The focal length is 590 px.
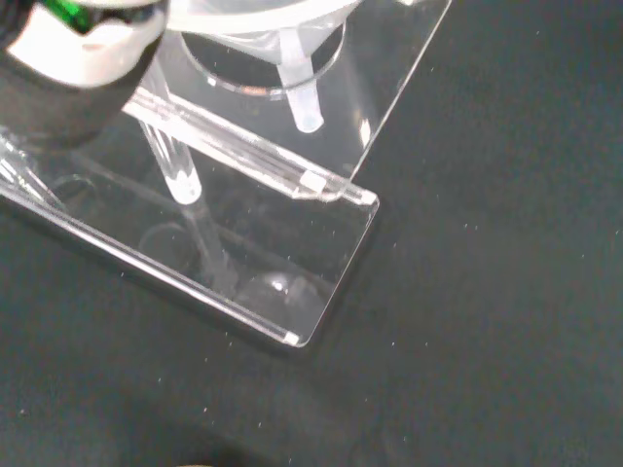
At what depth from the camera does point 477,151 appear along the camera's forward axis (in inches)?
14.11

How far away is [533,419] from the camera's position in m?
0.30

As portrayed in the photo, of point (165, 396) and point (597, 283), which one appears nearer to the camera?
point (165, 396)

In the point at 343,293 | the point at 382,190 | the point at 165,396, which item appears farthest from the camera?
the point at 382,190

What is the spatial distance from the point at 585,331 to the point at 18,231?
0.31 meters

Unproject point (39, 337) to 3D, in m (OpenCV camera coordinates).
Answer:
(-0.142, 0.053, 0.310)

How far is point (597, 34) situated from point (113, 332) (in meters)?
0.35

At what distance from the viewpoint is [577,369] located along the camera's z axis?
1.031 ft

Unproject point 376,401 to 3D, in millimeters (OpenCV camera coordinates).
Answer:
(32, 85, 304)

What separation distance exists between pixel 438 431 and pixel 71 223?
0.23 metres

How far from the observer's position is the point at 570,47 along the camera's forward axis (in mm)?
388

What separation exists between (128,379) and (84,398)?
0.075ft

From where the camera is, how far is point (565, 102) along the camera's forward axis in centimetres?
37.3

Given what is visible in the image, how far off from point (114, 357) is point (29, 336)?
46 mm

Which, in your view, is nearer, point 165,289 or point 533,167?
point 165,289

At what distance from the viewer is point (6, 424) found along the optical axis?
0.29 meters

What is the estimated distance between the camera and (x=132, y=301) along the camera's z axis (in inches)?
12.53

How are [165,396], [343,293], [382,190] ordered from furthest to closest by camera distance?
1. [382,190]
2. [343,293]
3. [165,396]

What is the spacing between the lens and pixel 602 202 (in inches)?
13.76

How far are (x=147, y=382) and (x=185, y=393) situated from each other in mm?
20

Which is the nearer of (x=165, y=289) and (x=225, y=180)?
(x=165, y=289)

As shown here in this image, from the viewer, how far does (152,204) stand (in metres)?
0.34

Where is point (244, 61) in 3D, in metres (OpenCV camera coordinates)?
(-0.044, -0.109, 0.376)
